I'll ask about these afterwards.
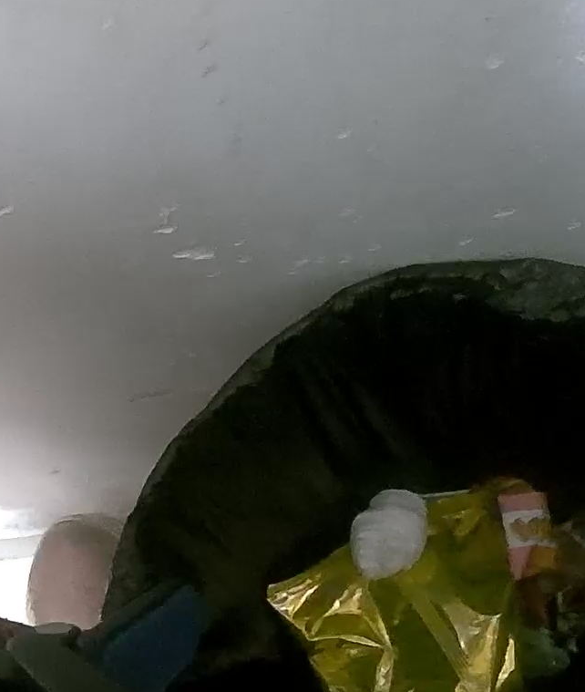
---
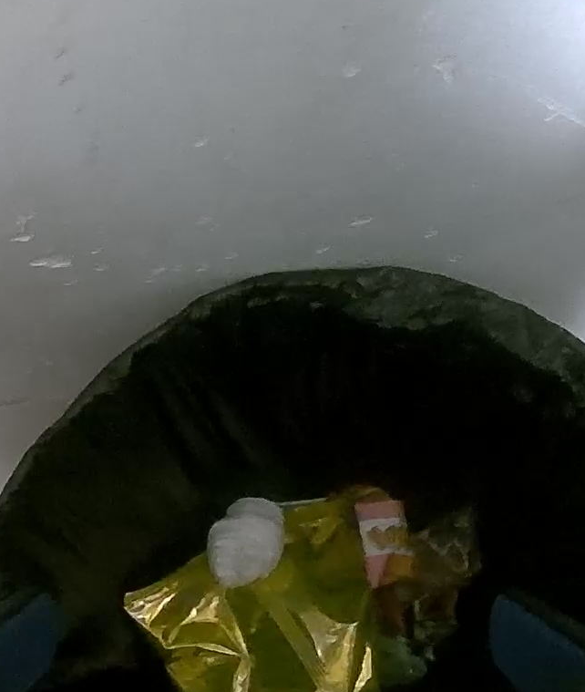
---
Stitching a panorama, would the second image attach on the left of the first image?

No.

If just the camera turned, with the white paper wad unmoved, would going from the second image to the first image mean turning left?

Yes.

